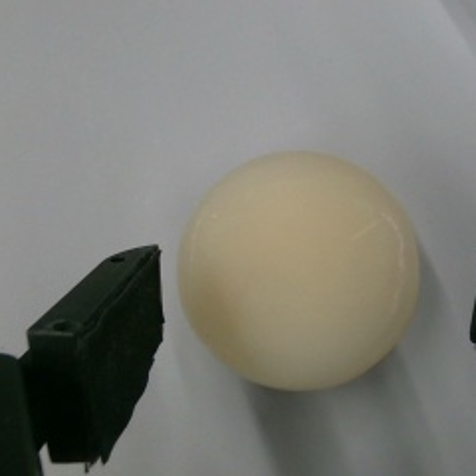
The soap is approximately 65 millimeters in width.
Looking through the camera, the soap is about 111 millimeters away.
